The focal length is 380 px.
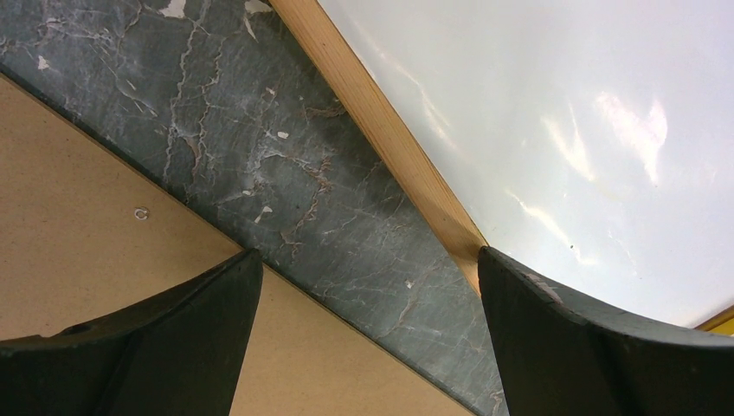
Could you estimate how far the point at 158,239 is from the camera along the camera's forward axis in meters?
0.146

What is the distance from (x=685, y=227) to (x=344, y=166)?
17.5 cm

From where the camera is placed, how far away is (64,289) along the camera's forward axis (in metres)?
0.150

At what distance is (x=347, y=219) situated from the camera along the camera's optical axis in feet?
0.517

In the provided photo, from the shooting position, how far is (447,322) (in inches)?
7.53

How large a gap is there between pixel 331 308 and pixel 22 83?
140mm

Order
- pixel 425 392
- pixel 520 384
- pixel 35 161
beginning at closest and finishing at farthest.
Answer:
pixel 520 384
pixel 35 161
pixel 425 392

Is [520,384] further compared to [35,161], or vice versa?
[35,161]

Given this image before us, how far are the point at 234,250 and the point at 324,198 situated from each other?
1.67 inches

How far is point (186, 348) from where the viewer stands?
0.287 feet

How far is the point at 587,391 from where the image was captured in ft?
0.239

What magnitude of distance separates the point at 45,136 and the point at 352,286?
0.416 feet

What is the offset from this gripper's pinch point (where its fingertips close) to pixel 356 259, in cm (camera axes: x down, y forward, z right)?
(0.4, 1.8, -0.6)

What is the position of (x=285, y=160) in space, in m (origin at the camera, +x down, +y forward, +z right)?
(-0.018, 0.143, -0.033)

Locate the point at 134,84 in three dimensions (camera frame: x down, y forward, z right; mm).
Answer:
(-42, 124, -80)

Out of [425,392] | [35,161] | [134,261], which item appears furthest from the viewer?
[425,392]

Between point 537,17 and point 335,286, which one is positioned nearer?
point 537,17

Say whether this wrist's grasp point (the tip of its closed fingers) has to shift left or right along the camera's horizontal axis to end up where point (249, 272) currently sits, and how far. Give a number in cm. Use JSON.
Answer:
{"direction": "left", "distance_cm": 4.1}

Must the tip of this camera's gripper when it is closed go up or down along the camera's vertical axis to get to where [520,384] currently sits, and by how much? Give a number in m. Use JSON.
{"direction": "down", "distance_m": 0.031}

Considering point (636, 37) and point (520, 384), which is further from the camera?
point (636, 37)

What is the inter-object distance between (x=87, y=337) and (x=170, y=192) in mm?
87

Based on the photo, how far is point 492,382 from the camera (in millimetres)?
217

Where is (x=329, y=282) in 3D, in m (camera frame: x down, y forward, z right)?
(0.033, 0.170, -0.020)

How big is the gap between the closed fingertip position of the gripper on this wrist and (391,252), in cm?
2.1

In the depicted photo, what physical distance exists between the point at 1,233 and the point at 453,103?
0.572 feet

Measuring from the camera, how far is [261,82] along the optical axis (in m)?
0.130

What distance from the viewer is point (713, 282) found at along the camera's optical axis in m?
0.204
